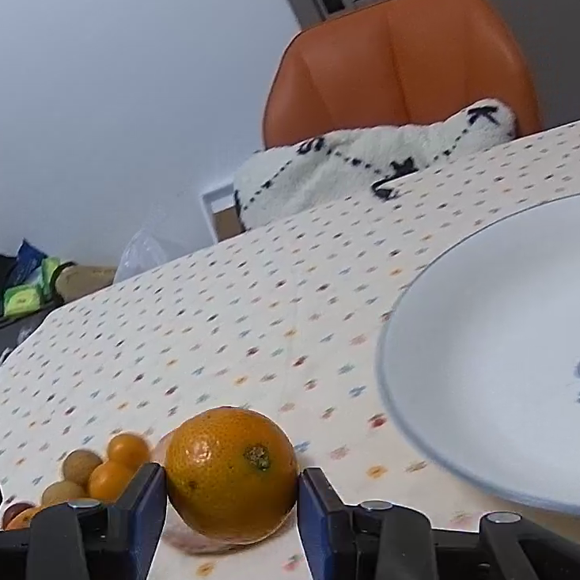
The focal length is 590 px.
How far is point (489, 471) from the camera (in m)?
0.174
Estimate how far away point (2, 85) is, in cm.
172.3
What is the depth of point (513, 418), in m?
0.216
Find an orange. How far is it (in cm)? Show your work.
Pixel: (229, 458)
Endpoints: (231, 407), (231, 542)
Apparent size = 542 − 407 = 135 px
Physical size ≈ 3.3 cm
Depth = focal length × physical size / apparent size = 590 × 3.3 / 135 = 14.4 cm
